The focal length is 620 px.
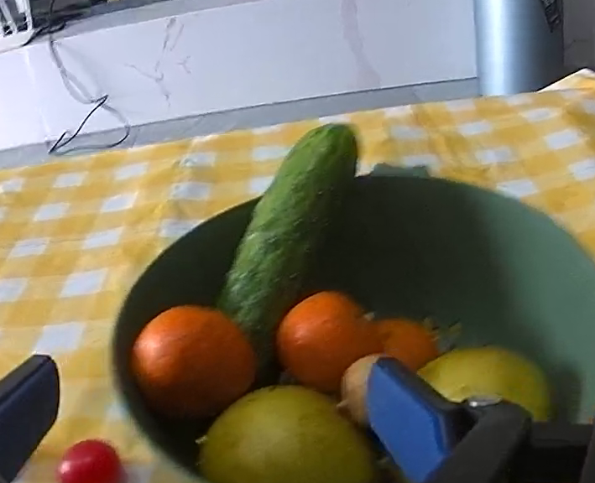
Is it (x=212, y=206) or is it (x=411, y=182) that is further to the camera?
(x=212, y=206)

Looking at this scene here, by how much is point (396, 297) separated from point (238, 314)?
0.102m

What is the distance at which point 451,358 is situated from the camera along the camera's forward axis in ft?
0.762

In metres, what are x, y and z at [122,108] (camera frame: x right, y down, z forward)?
(-0.500, -0.385, 1.742)

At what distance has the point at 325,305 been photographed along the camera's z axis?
24.8cm

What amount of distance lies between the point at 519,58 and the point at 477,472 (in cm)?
159.6

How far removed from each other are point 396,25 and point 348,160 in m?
1.515

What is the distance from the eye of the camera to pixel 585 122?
49.9 centimetres

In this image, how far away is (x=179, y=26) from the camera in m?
1.639

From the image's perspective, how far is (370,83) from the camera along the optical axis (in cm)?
175.7

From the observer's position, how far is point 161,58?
168.1 centimetres

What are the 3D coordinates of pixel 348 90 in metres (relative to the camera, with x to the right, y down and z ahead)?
(0.151, -0.430, 1.765)

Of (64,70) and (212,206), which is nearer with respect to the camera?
(212,206)

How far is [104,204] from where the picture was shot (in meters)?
0.504

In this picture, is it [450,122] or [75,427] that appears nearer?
[75,427]

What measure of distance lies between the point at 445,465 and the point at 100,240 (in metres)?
0.416

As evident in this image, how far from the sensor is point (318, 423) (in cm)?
22.0

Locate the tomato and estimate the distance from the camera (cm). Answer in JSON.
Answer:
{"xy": [91, 468], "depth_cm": 25.3}
